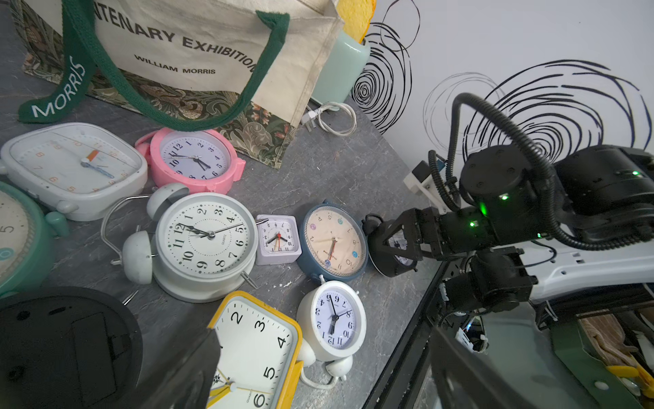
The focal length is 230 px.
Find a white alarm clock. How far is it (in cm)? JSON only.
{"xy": [278, 250], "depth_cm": 31.4}
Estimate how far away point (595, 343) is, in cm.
55.0
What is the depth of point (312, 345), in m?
0.271
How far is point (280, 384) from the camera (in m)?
0.230
